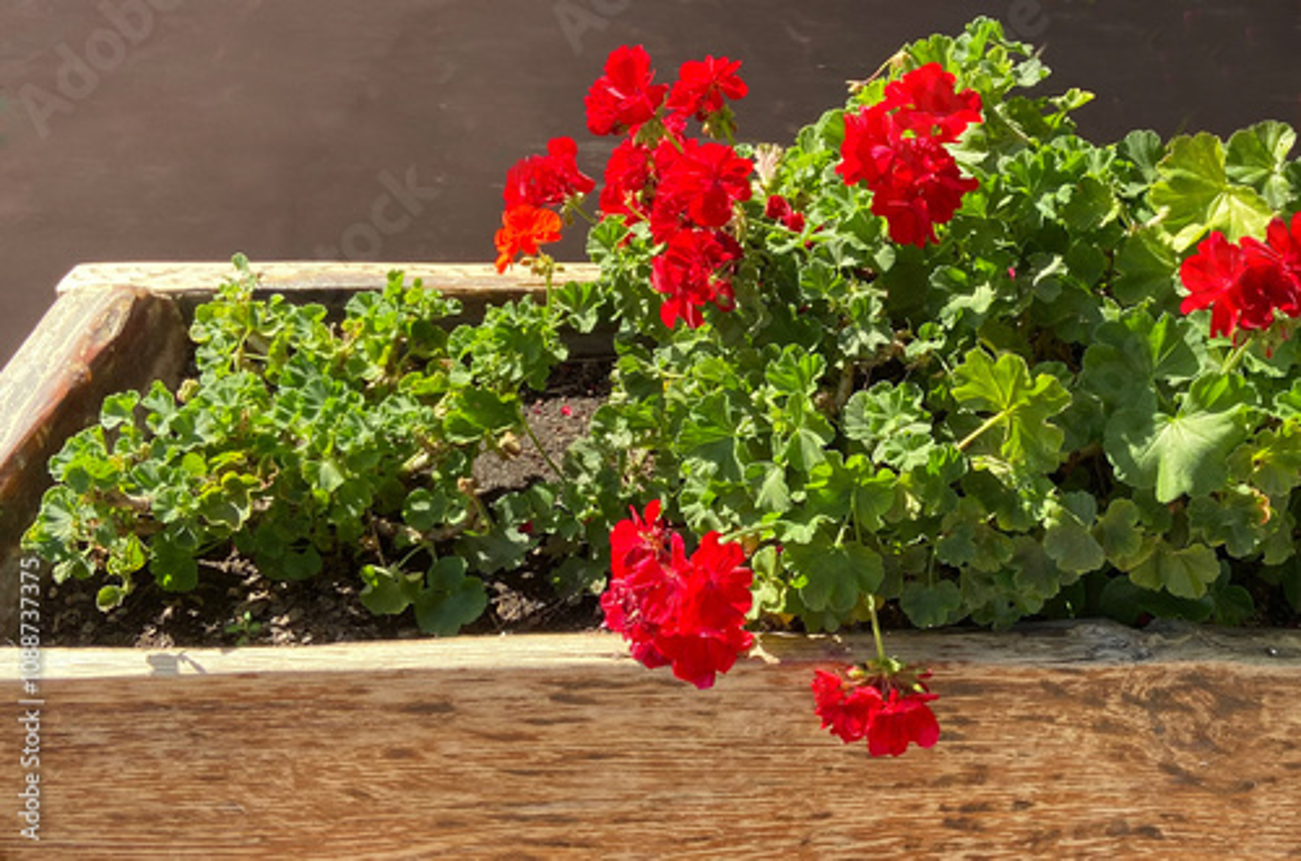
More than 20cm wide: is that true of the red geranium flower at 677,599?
no

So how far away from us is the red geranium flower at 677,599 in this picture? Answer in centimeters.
roughly 134cm

